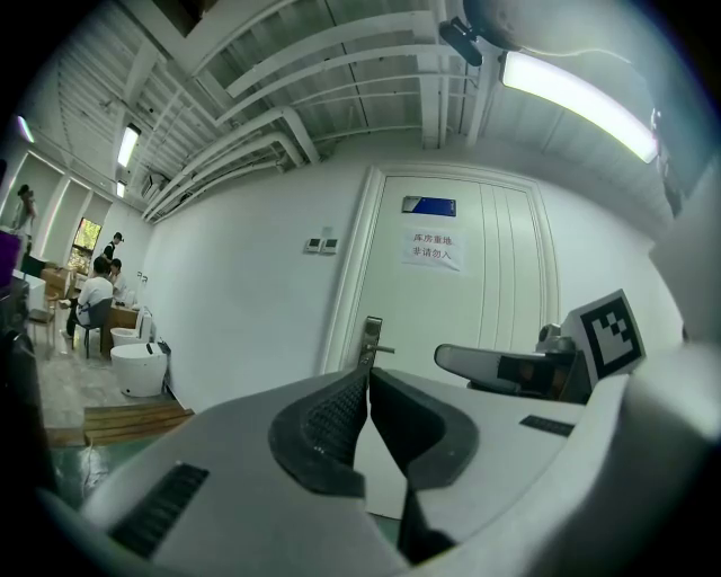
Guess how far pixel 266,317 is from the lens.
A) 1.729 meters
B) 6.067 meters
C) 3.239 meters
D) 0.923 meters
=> D
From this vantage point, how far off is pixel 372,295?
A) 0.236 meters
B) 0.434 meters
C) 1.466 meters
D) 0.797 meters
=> D
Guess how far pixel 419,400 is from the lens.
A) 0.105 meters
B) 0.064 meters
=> B
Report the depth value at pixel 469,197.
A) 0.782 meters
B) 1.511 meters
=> A
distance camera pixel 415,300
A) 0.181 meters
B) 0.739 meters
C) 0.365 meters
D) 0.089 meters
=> B
